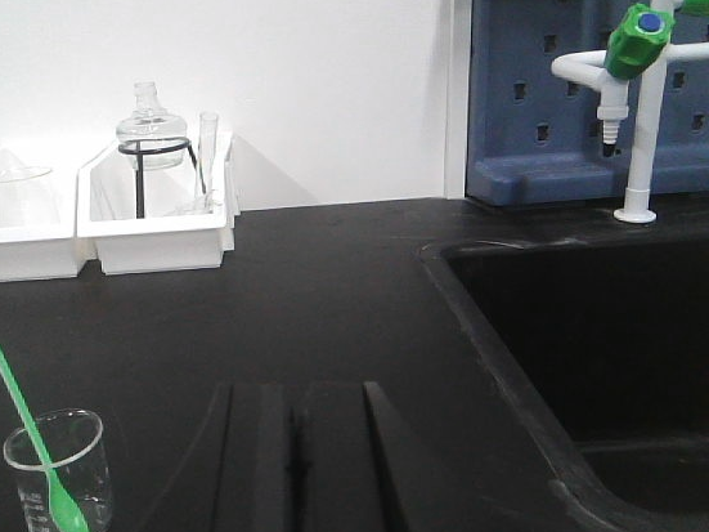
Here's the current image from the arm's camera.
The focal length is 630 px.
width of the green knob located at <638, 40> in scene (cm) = 3.7
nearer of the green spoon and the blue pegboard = green spoon
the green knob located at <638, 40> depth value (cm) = 48.7
